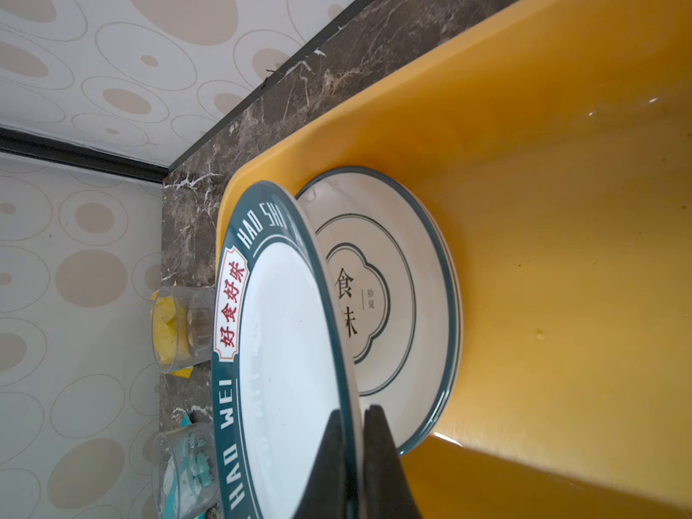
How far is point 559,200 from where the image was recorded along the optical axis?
0.490 ft

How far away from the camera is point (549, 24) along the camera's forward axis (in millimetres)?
102

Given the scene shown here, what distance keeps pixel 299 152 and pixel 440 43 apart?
0.125 metres

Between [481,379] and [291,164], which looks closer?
[481,379]

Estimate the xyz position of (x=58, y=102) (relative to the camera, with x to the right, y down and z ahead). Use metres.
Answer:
(-0.425, -0.219, 0.449)

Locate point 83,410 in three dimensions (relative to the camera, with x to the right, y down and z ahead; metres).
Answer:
(-0.484, 0.261, 0.561)

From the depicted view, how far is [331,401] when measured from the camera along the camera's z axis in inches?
5.41

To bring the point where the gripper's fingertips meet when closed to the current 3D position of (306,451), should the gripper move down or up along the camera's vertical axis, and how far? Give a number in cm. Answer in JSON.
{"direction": "down", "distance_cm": 4.4}

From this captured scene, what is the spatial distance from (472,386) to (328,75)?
28.0cm

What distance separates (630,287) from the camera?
12.9cm

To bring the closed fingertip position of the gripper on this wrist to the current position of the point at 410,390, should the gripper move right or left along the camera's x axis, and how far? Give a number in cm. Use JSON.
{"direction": "right", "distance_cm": 3.8}

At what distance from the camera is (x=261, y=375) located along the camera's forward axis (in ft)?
0.649

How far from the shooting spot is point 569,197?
0.480ft

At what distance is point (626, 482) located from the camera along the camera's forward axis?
12.8 centimetres

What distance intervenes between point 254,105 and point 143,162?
403 millimetres

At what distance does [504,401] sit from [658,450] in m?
0.063

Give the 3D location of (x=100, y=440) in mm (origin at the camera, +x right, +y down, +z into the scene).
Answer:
(-464, 321, 573)

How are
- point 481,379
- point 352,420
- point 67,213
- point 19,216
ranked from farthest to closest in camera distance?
1. point 67,213
2. point 19,216
3. point 481,379
4. point 352,420

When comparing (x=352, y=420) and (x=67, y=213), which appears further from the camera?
(x=67, y=213)

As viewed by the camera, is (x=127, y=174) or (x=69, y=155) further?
(x=127, y=174)

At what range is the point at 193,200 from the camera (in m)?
0.507

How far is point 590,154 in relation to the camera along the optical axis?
0.461 feet

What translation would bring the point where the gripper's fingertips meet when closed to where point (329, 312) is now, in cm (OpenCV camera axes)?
(-0.8, -3.6, -1.3)

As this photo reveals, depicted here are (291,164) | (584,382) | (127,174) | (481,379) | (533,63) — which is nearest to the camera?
(533,63)

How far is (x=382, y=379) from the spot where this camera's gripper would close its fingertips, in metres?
0.115

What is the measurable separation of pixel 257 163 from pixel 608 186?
0.218 m

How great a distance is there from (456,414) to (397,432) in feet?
0.129
